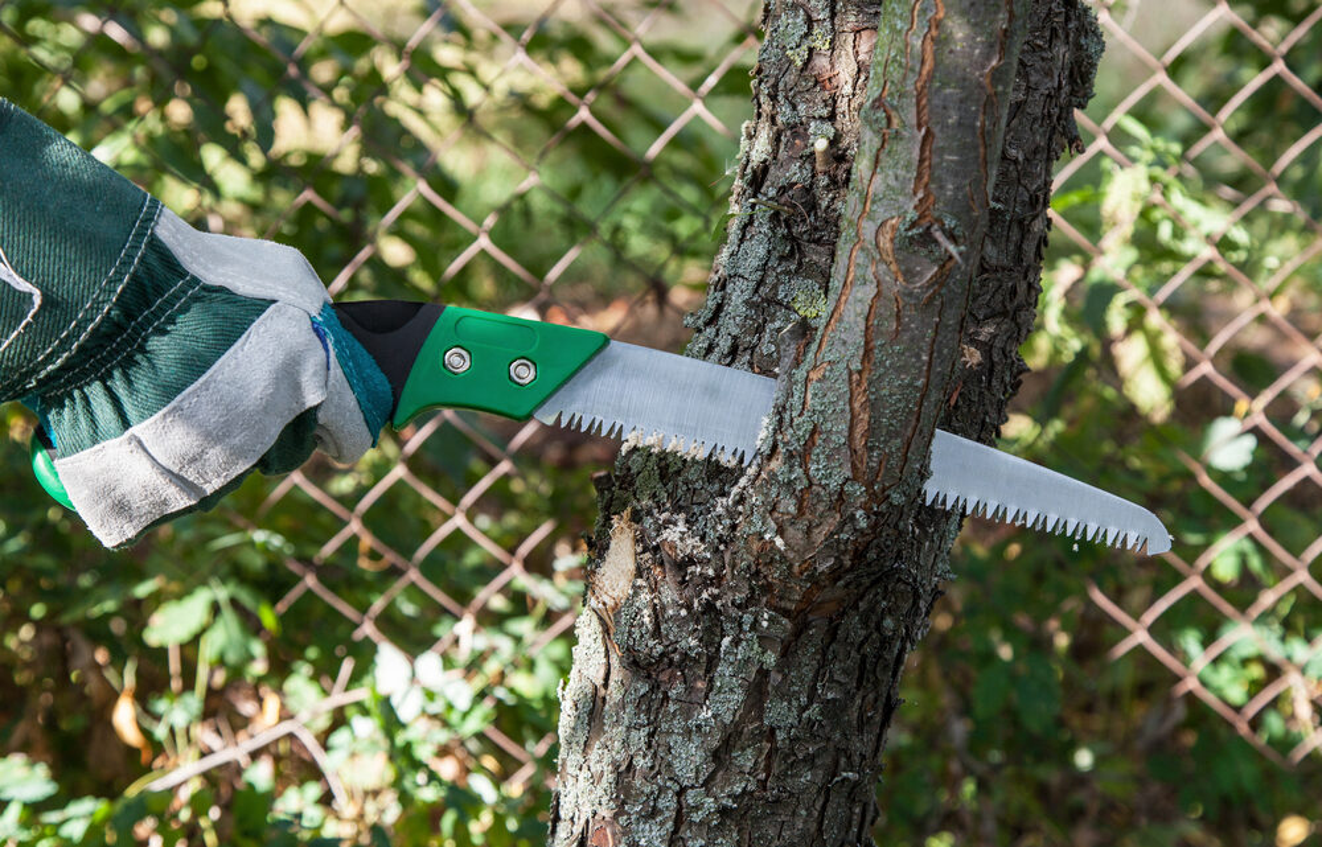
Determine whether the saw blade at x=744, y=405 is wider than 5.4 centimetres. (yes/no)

No

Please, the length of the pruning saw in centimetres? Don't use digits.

Thirty-six centimetres

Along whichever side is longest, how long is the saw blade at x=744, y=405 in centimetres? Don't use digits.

Twenty centimetres

